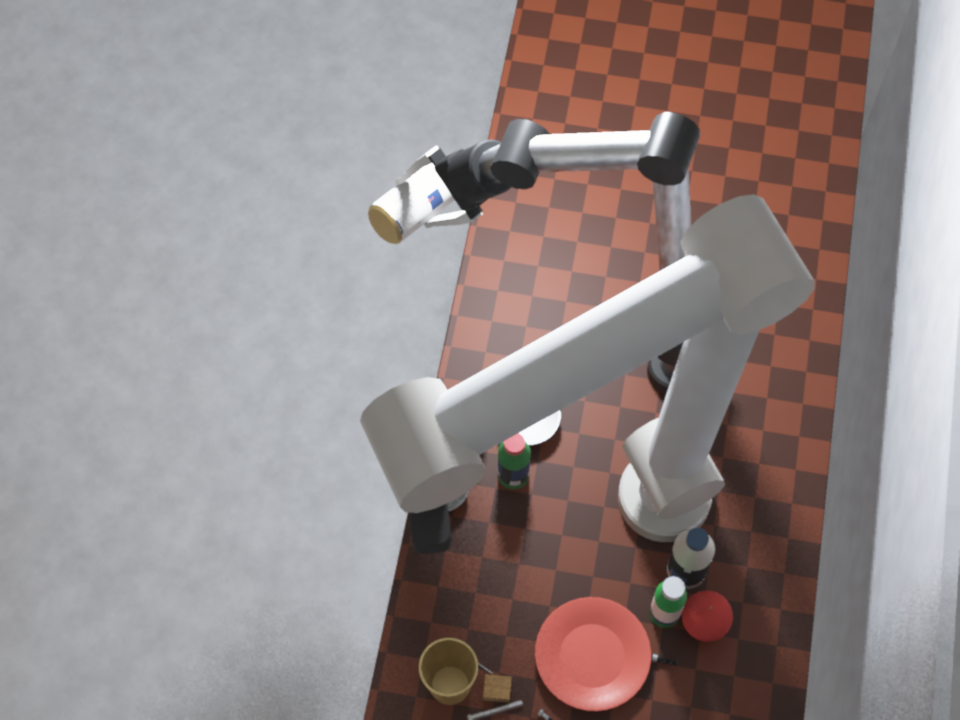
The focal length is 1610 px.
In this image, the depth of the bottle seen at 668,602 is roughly 7.2 feet.
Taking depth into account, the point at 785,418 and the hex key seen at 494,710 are 2.0 feet apart.
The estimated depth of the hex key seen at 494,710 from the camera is 7.3 feet.
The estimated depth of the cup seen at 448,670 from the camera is 7.4 feet.
